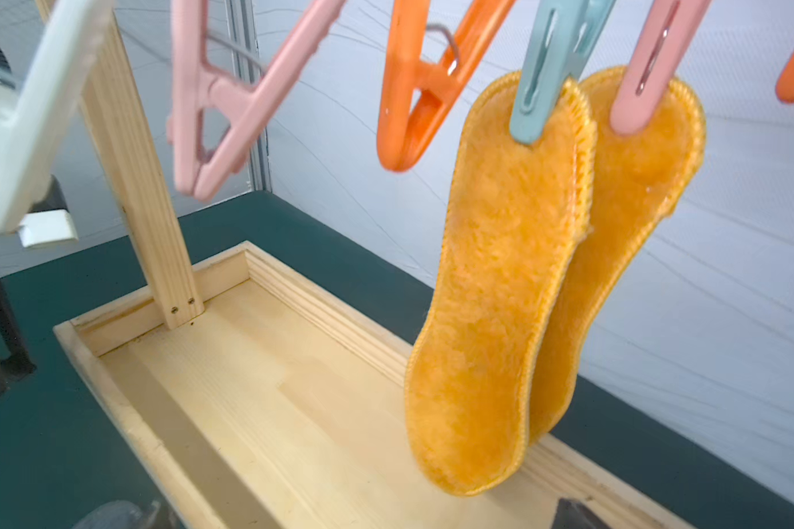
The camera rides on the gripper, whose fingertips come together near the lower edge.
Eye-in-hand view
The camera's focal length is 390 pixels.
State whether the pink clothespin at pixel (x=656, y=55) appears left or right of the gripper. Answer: right
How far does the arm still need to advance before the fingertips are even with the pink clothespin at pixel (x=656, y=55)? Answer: 7.8 centimeters
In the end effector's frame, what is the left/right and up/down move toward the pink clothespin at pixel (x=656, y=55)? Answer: 9.0 centimeters to the right, then 10.0 centimeters up
